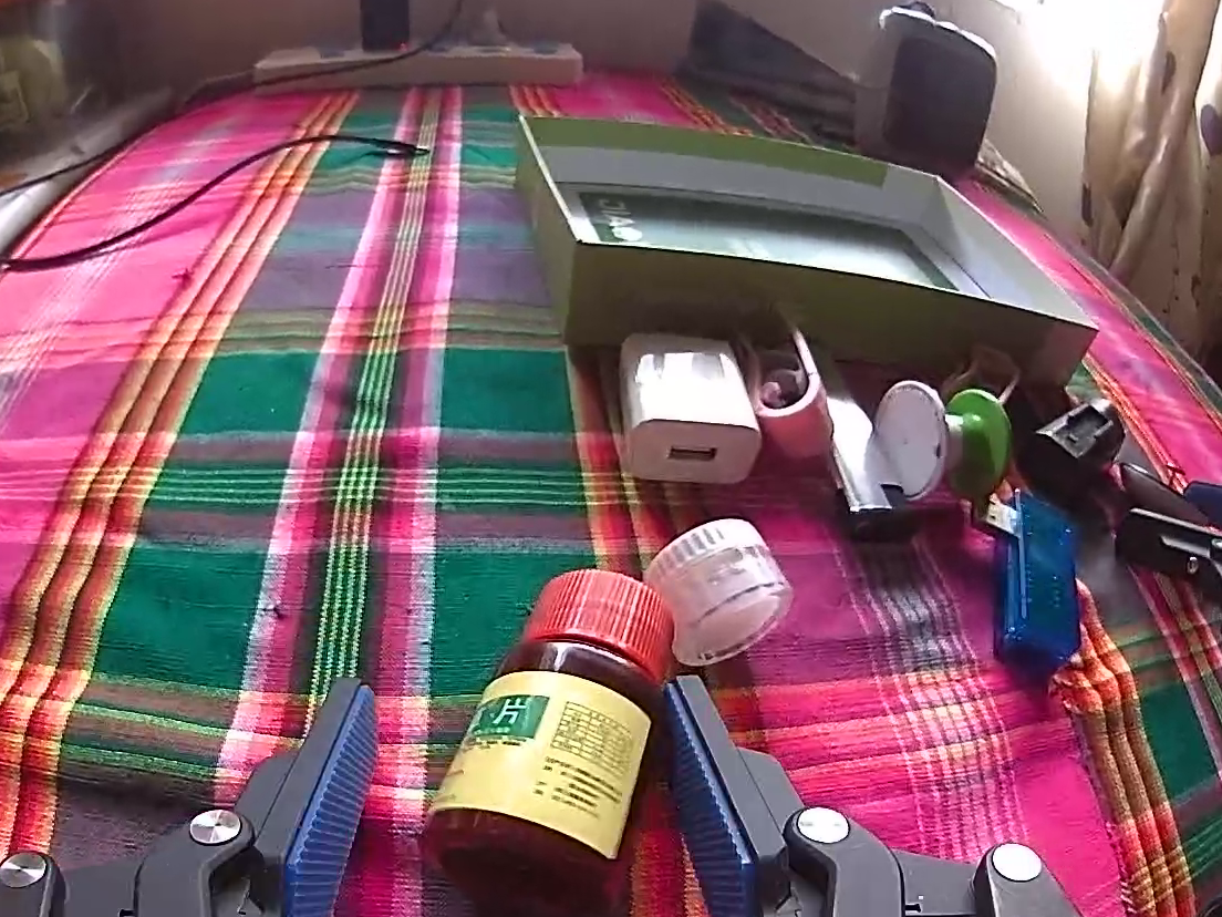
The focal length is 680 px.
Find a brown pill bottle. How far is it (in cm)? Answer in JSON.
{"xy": [530, 812], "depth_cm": 8.5}
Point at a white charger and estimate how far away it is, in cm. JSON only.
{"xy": [691, 428], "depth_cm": 16.1}
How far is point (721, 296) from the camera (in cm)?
19.5
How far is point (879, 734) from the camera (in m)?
0.127
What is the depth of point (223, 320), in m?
0.213
